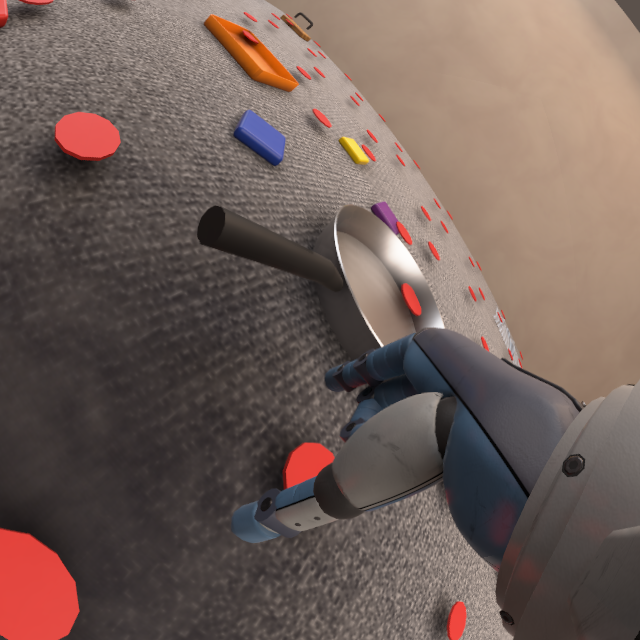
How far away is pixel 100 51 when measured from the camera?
0.212 metres

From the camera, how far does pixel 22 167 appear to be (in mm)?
133

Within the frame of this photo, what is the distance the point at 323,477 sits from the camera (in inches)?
3.53

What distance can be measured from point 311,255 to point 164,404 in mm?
135

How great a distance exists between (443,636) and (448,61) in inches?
85.59

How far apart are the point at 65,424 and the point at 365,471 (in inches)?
5.53

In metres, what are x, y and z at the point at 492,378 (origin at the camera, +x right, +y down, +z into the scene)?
(0.041, 0.014, 0.070)

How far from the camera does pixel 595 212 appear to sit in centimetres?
130.3

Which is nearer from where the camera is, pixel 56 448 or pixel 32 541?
pixel 32 541

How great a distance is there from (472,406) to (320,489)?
0.162 feet

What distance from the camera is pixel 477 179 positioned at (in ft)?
5.102

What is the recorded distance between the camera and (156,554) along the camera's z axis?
0.121 meters

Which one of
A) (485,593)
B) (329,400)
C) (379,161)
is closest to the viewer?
(329,400)

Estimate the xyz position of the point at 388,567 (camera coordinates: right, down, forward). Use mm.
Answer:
(62, 222, 231)

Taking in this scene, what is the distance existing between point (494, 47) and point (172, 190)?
198.3 cm

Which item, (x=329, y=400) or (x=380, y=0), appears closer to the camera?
(x=329, y=400)

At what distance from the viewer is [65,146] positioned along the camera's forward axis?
14.2 cm

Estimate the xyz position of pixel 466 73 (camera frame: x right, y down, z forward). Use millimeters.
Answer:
(802, -1350, 1308)

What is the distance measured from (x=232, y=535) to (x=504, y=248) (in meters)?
1.931

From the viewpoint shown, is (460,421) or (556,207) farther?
(556,207)

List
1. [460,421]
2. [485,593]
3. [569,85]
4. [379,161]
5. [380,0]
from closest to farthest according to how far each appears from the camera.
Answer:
1. [460,421]
2. [485,593]
3. [379,161]
4. [569,85]
5. [380,0]

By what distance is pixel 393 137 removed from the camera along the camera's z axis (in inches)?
54.76

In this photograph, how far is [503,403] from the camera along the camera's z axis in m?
0.061
